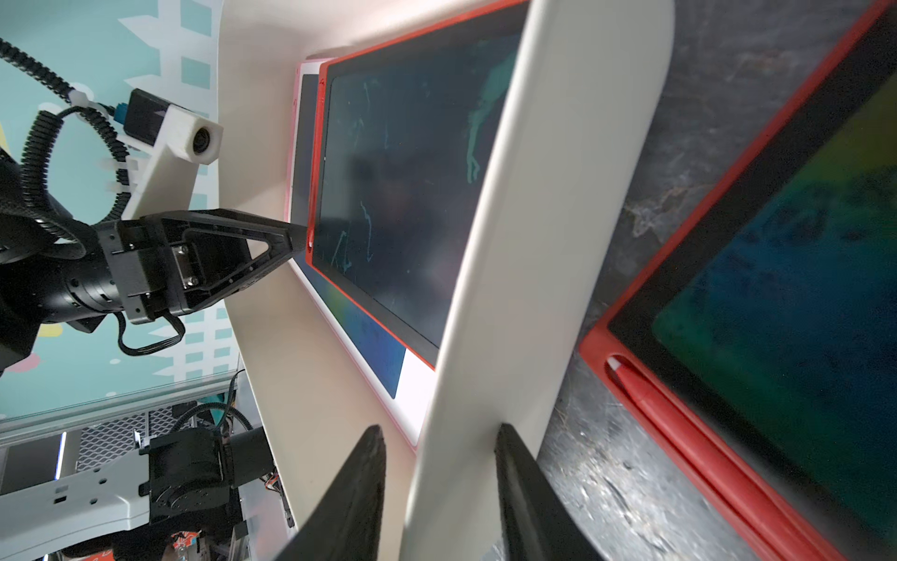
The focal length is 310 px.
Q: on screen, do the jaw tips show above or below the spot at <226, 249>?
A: below
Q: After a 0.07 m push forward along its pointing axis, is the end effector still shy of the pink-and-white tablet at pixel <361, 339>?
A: yes
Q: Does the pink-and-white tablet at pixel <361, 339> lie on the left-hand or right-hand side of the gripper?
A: left
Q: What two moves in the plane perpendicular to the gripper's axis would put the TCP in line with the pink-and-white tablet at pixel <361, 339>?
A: left by 0.060 m, down by 0.056 m
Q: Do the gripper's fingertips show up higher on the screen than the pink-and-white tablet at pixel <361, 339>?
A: no
